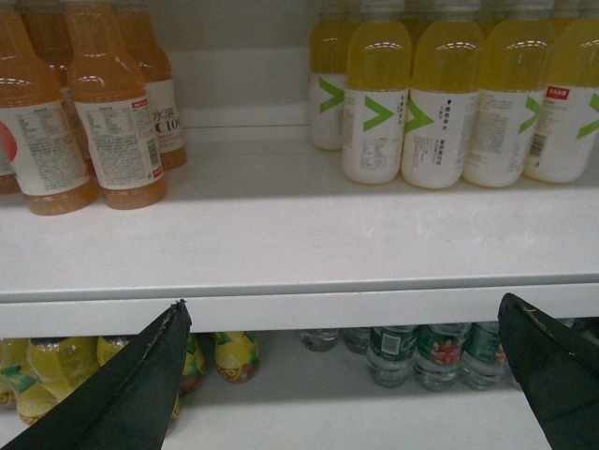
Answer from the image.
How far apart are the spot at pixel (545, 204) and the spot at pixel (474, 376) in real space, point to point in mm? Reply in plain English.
Between the spot at pixel (545, 204) and the spot at pixel (474, 376), the distance is 269 millimetres.
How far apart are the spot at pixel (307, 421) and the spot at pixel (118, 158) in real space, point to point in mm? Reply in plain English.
Between the spot at pixel (307, 421) and the spot at pixel (118, 158), the distance is 387 millimetres.
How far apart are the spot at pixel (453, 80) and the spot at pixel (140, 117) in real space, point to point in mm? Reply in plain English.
Between the spot at pixel (453, 80) and the spot at pixel (140, 117), the distance is 289 millimetres.
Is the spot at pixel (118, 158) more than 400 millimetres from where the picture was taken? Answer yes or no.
No
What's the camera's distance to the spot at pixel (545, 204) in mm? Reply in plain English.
The estimated depth of the spot at pixel (545, 204) from the camera is 375 millimetres.
